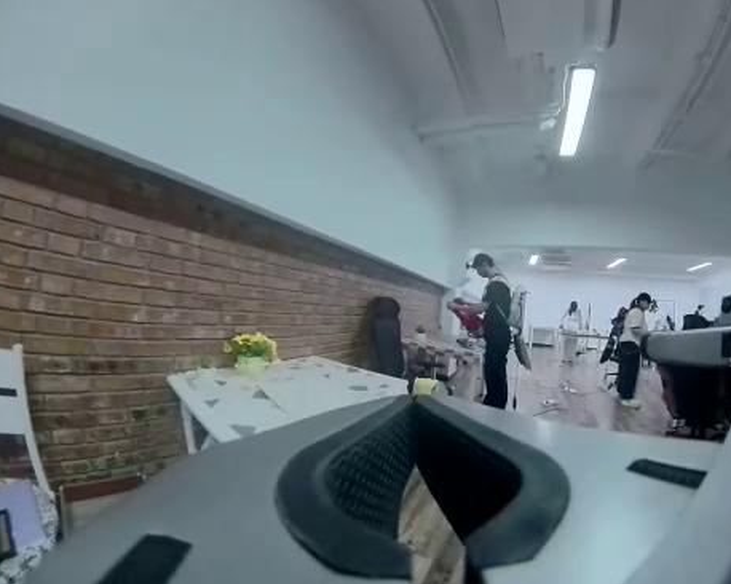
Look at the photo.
1. Using depth, how far is pixel (324, 176) from pixel (358, 120) in feet? Answer in JSON.
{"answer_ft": 1.7}
2. Using depth, how far is pixel (508, 96) from pixel (379, 388) in feet? Answer in JSON.
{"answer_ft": 9.0}
3. Using depth, how far is pixel (407, 370) from pixel (235, 82) in feet? Answer in JSON.
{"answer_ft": 6.7}
4. Could you estimate how much farther pixel (358, 120) is from the camera than pixel (379, 388) in feet? Answer in JSON.
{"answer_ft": 1.1}
5. Which lies at the greater depth: pixel (407, 370) or pixel (324, 176)? Answer in JSON.
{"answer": "pixel (407, 370)"}
